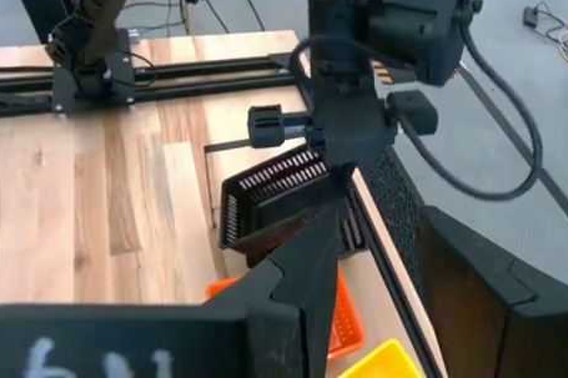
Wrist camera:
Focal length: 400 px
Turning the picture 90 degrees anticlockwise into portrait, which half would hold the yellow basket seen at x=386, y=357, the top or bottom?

top

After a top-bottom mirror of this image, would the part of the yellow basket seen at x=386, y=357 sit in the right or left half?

right

